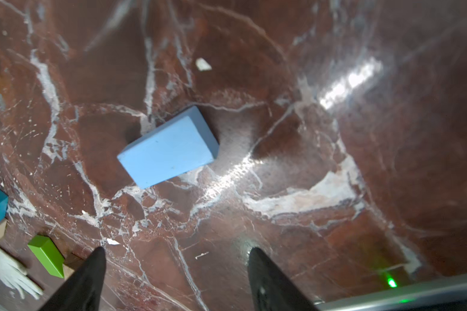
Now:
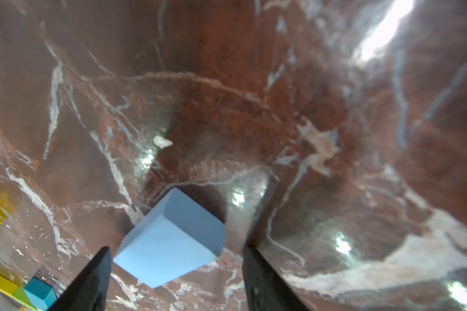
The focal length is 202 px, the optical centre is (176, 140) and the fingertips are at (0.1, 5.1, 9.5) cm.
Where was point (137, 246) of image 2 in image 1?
[149, 142]
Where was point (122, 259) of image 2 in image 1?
[128, 155]
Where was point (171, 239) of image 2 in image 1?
[184, 138]
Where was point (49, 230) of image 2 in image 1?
[45, 127]
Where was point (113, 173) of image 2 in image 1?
[147, 81]
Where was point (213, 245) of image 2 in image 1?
[212, 151]
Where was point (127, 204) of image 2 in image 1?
[145, 114]
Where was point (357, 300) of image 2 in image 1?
[283, 221]
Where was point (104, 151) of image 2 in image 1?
[150, 59]
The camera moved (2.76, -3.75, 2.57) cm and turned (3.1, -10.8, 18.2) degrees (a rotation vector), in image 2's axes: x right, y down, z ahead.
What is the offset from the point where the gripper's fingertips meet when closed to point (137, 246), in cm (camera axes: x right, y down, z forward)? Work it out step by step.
Match in image 1: (149, 142)
Lens distortion: small
With the camera's turn undone = (149, 142) rotated by (-3.1, 10.8, -18.2) degrees = (190, 155)
Disparity in y = 155 - 246 = -91 px
Pixels from centre = 155 - 140 = 15 px
Depth = (focal length * move down - pixels from centre * move ahead) / disparity = (202 * (-3.75) - 15 * 2.57) / (-91) = (-757.5 - 38.55) / (-91) = -796.05 / (-91) = 8.7 cm
Right of the camera: about -1.7 cm
Down from the camera: about 4.3 cm
Offset = (right, down, depth) - fingertips = (-1.7, 4.3, 8.7) - (0.1, 5.1, 9.5) = (-1.8, -0.8, -0.8) cm
Would the fingertips close on that exact spot? maybe
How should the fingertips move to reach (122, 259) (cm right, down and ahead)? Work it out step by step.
Match in image 1: (128, 155)
Lens distortion: small
With the camera's turn undone = (128, 155) rotated by (-3.1, 10.8, -18.2) degrees = (175, 174)
Disparity in y = 174 - 259 = -85 px
Pixels from centre = 174 - 140 = 34 px
Depth = (focal length * move down - pixels from centre * move ahead) / disparity = (202 * (-3.75) - 34 * 2.57) / (-85) = (-757.5 - 87.38) / (-85) = -844.88 / (-85) = 9.9 cm
Right of the camera: about -2.7 cm
Down from the camera: about 5.5 cm
Offset = (right, down, depth) - fingertips = (-2.7, 5.5, 9.9) - (0.1, 5.1, 9.5) = (-2.8, 0.4, 0.4) cm
Would the fingertips close on that exact spot? maybe
